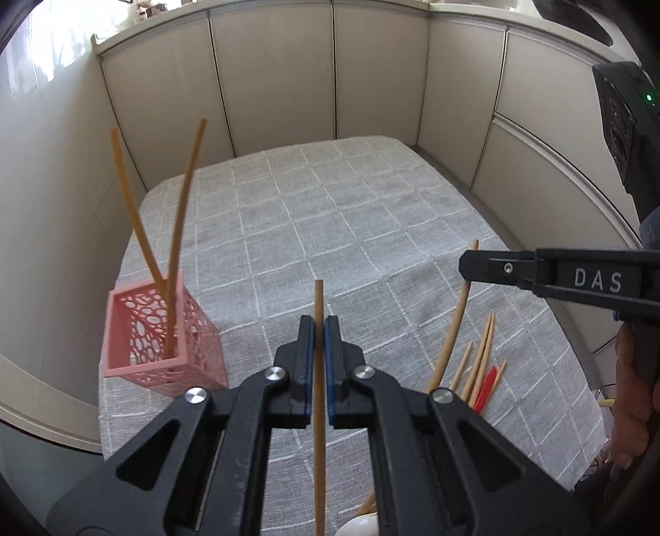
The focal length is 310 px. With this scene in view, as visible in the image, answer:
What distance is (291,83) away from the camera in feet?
2.31

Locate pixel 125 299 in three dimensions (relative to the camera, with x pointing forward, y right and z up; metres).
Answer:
(0.170, -0.161, -0.033)

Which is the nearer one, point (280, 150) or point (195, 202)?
point (195, 202)

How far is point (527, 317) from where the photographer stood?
0.777 feet

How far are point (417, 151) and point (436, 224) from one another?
2.899 ft

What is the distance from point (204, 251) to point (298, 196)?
0.551 ft

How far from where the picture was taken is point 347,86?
0.76m

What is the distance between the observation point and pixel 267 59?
0.62 metres

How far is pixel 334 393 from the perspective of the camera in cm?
6.7

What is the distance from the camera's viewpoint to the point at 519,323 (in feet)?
0.77

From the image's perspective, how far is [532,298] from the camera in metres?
0.25

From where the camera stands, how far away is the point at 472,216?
358 mm

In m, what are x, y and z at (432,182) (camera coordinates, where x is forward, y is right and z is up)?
(0.418, 0.210, 0.140)

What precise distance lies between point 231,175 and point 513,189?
798 millimetres

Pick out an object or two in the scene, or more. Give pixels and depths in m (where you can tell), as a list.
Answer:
- pink perforated holder (161, 334)
- grey checked tablecloth (330, 206): 0.381 m
- wooden chopstick (319, 297)

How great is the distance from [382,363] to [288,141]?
857 mm

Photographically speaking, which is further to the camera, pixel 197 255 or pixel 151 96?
pixel 151 96
